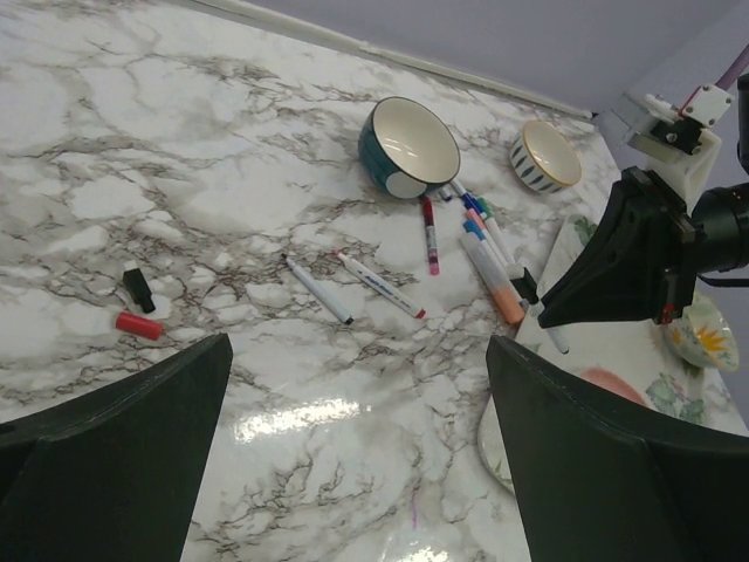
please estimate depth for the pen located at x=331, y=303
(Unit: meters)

0.419 meters

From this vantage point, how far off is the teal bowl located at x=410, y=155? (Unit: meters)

0.475 meters

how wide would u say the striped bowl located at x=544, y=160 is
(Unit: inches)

3.9 inches

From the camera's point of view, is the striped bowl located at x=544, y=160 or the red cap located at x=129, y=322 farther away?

the striped bowl

